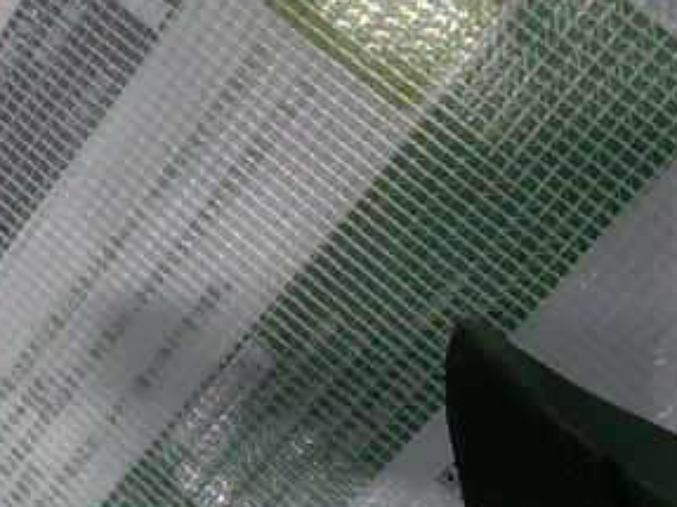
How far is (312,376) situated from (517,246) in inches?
1.85

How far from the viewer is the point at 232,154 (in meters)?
0.180

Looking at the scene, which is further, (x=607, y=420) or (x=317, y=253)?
(x=317, y=253)

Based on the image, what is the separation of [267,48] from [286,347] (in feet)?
0.193

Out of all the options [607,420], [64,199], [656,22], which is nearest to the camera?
[607,420]

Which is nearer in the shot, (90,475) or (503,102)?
(503,102)

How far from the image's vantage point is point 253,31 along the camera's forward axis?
175mm

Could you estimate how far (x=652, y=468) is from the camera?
91 millimetres

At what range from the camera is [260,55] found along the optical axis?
0.577 ft

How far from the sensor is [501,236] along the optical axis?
0.174 meters

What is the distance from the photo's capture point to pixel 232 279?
0.605 ft

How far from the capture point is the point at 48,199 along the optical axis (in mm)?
188

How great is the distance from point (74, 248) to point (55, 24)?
0.046m

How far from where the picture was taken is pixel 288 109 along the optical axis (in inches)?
6.96

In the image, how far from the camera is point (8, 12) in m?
0.183

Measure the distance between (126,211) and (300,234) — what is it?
0.120 ft

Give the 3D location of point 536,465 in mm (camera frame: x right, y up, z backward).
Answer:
(22, -24, -108)

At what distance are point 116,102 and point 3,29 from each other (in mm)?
30

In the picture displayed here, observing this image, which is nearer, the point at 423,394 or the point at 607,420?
the point at 607,420

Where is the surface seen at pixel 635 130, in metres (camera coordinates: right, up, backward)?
(0.051, 0.022, -0.167)

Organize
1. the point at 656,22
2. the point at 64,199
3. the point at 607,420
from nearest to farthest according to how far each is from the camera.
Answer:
the point at 607,420, the point at 656,22, the point at 64,199

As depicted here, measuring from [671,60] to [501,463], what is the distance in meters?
0.082

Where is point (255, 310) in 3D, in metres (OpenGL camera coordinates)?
(-0.017, -0.011, -0.185)
